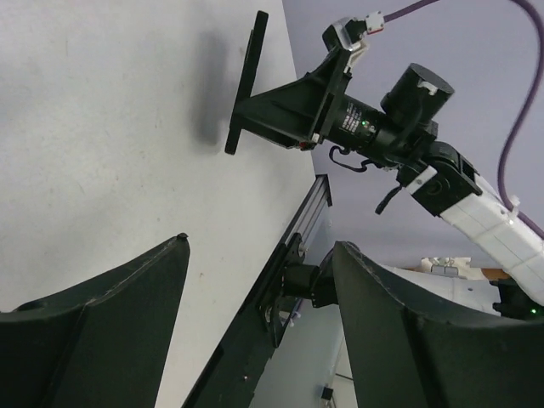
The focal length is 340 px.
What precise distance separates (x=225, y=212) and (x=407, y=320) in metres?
0.399

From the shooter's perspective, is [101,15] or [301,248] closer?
[101,15]

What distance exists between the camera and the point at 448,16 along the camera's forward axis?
22.03 inches

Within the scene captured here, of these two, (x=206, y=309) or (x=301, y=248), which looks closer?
(x=206, y=309)

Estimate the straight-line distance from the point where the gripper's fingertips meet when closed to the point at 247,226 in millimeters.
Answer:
361

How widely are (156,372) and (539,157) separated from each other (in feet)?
2.631

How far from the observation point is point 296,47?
662mm

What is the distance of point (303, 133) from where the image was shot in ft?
1.141

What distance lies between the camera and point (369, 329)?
9.3 cm

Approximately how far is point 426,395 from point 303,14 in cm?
68.9

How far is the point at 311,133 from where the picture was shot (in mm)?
343

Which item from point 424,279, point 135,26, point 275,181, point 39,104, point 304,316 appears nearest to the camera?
point 39,104

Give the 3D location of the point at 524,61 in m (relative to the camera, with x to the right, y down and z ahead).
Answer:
(0.437, -0.251, 0.567)

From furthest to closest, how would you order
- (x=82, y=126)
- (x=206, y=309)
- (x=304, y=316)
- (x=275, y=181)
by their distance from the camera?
(x=304, y=316) > (x=275, y=181) > (x=206, y=309) > (x=82, y=126)

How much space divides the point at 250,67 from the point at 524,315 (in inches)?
17.85

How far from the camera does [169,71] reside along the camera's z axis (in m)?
0.353

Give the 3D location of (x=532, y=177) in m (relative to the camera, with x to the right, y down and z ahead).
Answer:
(0.540, -0.063, 0.680)

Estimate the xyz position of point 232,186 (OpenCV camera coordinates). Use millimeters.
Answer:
(-53, -30, 467)

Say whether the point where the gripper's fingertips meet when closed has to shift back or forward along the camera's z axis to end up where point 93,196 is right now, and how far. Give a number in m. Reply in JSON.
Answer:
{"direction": "forward", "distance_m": 0.131}

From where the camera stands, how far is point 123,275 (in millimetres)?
98

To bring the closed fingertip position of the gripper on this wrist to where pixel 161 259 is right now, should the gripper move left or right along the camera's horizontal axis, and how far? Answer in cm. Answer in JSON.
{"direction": "left", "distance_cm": 3.3}

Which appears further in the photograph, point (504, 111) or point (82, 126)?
point (504, 111)

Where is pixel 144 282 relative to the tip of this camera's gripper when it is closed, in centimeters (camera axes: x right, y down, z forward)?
(-3.3, 0.6, -4.8)

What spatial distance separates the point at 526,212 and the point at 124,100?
825 millimetres

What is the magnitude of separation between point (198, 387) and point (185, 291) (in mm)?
134

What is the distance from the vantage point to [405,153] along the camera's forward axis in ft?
1.258

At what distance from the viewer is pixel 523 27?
54.1cm
